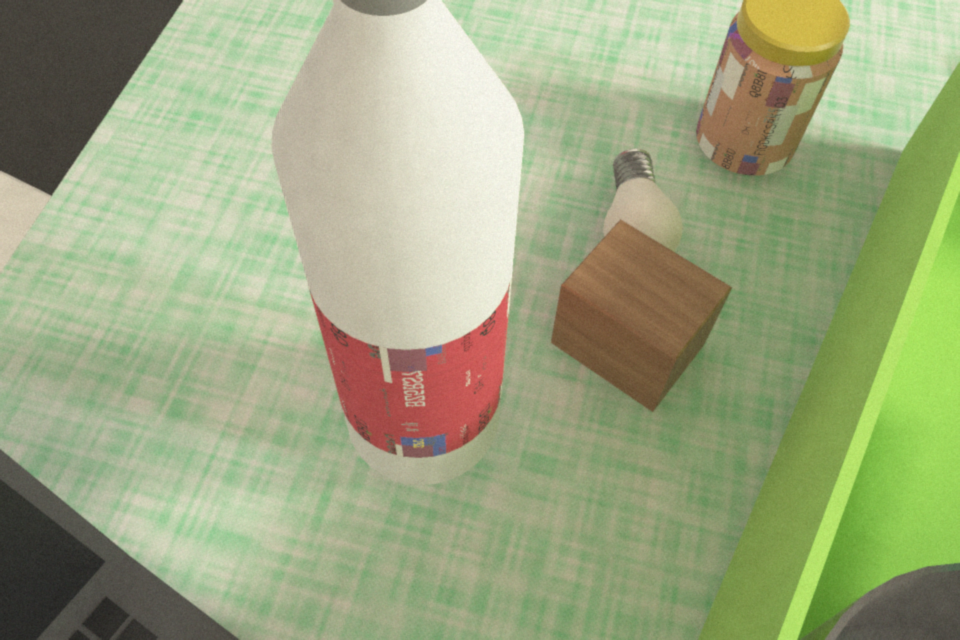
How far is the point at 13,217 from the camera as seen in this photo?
3.771 ft

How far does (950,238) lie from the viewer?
1.872ft

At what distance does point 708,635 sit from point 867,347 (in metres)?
0.155

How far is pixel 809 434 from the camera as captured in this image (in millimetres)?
412

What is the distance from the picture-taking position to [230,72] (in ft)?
2.106

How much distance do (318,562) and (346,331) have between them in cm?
16.7

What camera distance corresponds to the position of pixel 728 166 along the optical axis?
0.592m

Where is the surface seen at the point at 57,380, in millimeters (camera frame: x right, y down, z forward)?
(-248, 35, 511)

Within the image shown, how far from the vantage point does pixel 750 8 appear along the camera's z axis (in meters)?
0.518

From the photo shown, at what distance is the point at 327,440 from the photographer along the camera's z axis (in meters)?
0.494

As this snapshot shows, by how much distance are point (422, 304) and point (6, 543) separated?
0.224 meters

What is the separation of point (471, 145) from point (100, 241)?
37.4cm

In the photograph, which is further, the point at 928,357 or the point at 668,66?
the point at 668,66

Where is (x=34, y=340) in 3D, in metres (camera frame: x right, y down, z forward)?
(-0.268, 0.012, 0.524)

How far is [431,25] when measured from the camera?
254mm

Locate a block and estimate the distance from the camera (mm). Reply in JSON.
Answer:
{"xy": [637, 313], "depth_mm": 464}

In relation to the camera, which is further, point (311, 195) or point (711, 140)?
point (711, 140)

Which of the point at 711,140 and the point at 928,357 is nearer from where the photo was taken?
the point at 928,357
